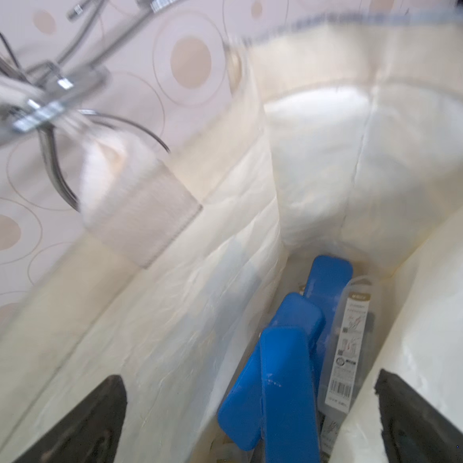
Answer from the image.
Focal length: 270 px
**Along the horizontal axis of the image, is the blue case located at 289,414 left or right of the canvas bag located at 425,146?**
Left

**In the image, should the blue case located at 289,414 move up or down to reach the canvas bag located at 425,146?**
Up

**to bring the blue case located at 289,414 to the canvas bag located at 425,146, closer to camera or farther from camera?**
Closer

